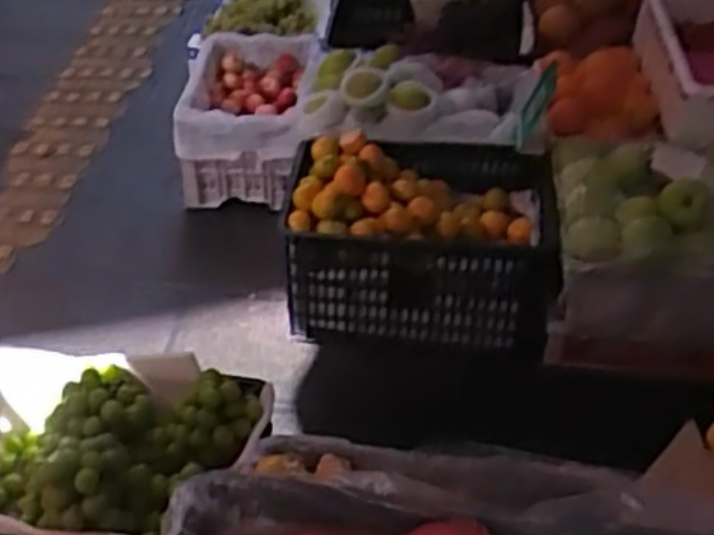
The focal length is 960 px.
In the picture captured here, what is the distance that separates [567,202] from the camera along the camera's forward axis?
1.66 metres

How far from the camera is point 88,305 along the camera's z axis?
1972 millimetres

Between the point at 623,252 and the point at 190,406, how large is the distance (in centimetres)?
75.5

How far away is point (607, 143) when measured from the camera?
1841 millimetres

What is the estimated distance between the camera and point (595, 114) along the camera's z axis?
1.88 m

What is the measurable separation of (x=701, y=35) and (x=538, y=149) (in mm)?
402

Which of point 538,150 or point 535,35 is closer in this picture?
point 538,150

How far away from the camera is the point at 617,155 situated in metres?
1.81

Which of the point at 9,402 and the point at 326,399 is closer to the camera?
the point at 9,402

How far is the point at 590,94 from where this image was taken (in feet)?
6.25

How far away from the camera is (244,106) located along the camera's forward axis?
2.21 metres

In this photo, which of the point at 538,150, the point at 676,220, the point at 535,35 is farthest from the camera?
the point at 535,35

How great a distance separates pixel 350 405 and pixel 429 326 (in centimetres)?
25.0

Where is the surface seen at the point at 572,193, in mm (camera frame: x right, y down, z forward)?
(359, -126, 1668)

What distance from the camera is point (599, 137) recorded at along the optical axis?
185.6cm

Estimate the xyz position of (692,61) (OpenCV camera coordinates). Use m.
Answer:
(0.639, -0.398, 1.930)

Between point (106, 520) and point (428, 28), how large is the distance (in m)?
1.58

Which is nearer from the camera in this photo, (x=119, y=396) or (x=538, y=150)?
(x=119, y=396)

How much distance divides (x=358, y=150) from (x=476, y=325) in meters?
0.39

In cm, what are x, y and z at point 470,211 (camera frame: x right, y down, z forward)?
(21.1, -10.6, 184.3)

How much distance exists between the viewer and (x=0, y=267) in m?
2.03

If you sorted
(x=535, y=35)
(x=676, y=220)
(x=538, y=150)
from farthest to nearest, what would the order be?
(x=535, y=35)
(x=538, y=150)
(x=676, y=220)

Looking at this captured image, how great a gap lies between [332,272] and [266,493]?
1005 mm
